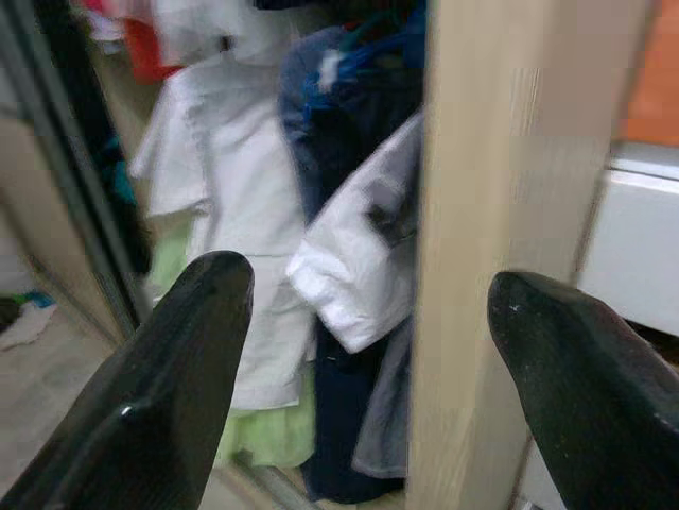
1. What's the 3D distance the spot at (x=111, y=245) to the spot at (x=201, y=32)? I need it in centimetres.
About 52.5 cm.
2. Next, the distance between the spot at (x=312, y=96) and the spot at (x=636, y=204). I need it in centimetres.
About 30.0 cm.
3. I'm trying to figure out if the spot at (x=636, y=204) or the spot at (x=249, y=221) is closer to the camera. Which?
The spot at (x=636, y=204).
4. Depth to the spot at (x=111, y=245), please. I need it in centimetres.
About 83.1 cm.
5. What's the z-distance of the spot at (x=202, y=61) from the camera? I need it in centimetres.
About 48.6 cm.
6. Could you estimate how far the spot at (x=201, y=32) is from the camera? I need it in centimetres.
About 45.8 cm.
7. Distance, the spot at (x=453, y=460) to the spot at (x=202, y=61)? I need it in centimetres.
About 47.1 cm.
8. Which one is closer to the lens, the spot at (x=453, y=460) or the spot at (x=312, y=96), in this image?
The spot at (x=453, y=460).
